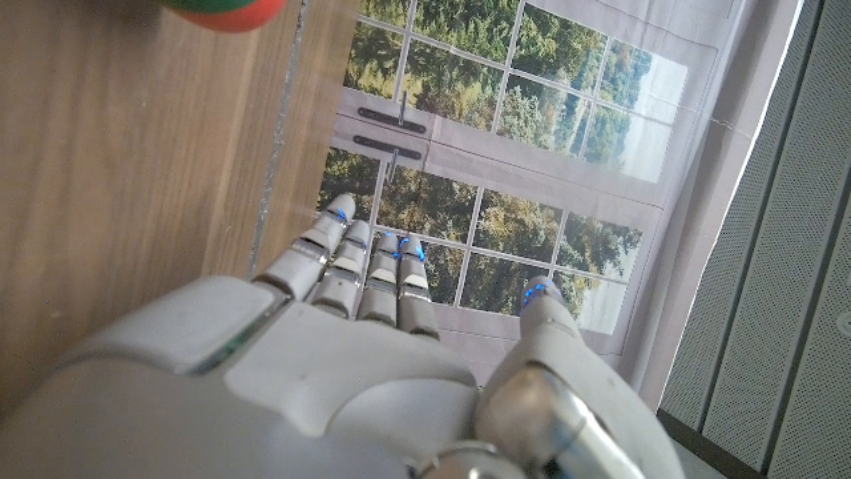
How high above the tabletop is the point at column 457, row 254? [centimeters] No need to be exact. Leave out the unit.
28

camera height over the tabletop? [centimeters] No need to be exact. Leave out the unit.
10

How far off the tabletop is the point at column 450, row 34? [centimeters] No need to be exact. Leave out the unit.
16

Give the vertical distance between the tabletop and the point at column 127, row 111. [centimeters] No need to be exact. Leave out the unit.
0

